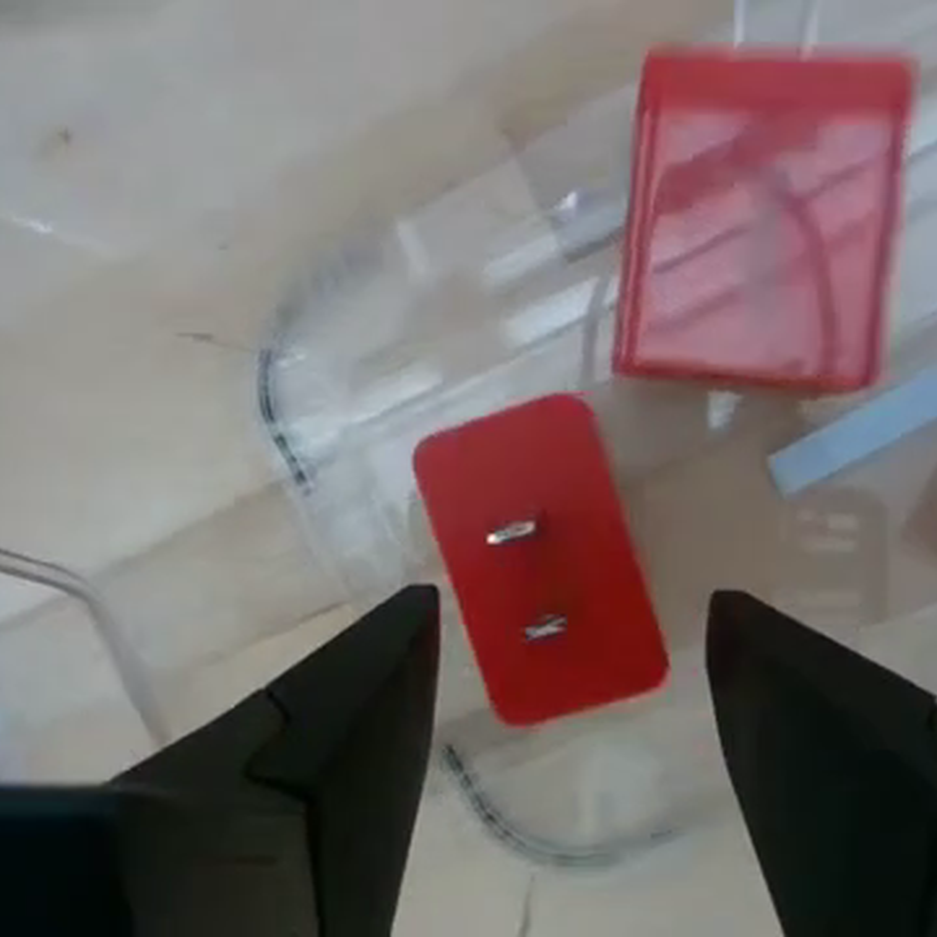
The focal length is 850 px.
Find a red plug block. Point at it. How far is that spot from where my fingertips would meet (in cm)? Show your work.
Where the fingertips would meet: at (569, 624), depth ≈ 11.0 cm
Red plug block: at (771, 131), depth ≈ 14.2 cm
Ahead = object depth - fingertip depth = 14.2 - 11.0 = 3.2 cm
Right of the fingertips ≈ 3.7 cm
Down from the fingertips ≈ -7.8 cm
Distance = √(ahead² + right² + down²) = √(3.2² + 3.7² + (-7.8)²) = 9.2 cm
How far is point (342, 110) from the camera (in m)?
0.184
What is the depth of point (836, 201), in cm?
14.1
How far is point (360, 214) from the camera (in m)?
0.185
